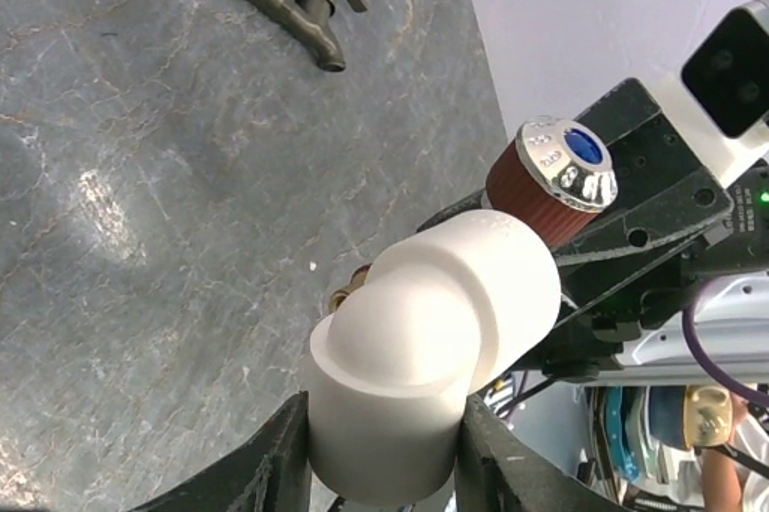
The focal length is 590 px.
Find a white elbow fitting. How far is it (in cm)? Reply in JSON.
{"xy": [457, 300], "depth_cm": 11.7}
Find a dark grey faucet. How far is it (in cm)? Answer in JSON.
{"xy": [303, 12], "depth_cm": 40.2}
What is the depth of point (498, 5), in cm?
73.5
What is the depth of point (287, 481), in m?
0.097
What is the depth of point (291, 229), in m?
0.401
